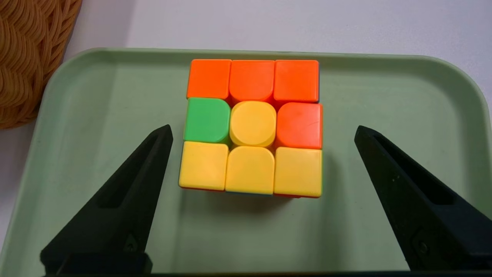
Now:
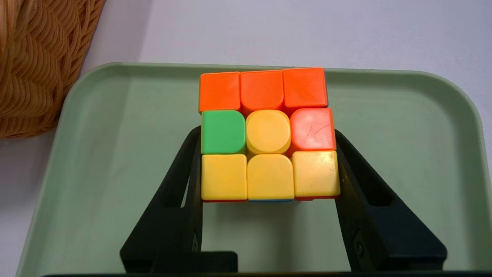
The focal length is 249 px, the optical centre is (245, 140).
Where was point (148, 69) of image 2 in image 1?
[135, 55]
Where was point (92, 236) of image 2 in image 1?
hidden
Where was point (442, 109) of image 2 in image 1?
[447, 96]
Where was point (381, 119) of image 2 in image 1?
[382, 107]
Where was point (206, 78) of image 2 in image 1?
[196, 64]
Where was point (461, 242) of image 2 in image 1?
hidden
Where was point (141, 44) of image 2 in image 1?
[128, 29]
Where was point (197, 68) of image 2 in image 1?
[189, 54]
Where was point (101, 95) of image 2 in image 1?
[85, 84]
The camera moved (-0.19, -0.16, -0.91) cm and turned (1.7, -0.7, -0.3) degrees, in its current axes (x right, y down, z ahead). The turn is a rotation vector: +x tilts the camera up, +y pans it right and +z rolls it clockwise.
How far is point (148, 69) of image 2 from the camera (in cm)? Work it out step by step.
Same point in image 1: (135, 55)
Lens distortion: small
Corrected for the turn = (135, 55) rotated by (-1.7, 0.7, 0.3) degrees = (140, 63)
Disparity in x = 140 - 148 = -8 px, too small to triangulate
Estimated depth ≈ 17.9 cm
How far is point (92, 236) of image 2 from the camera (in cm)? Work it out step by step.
Same point in image 1: hidden, so can't triangulate
Estimated depth ≈ 16.1 cm
